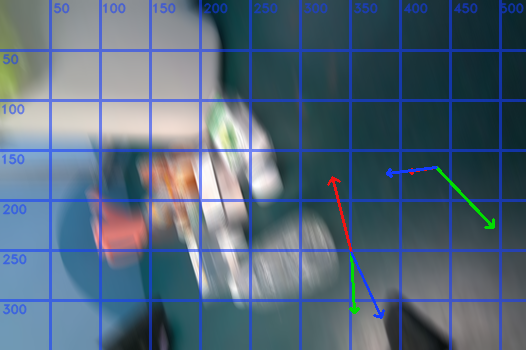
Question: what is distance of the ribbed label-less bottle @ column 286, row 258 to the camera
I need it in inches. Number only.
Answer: 8.4

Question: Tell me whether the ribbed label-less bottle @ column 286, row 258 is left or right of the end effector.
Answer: right

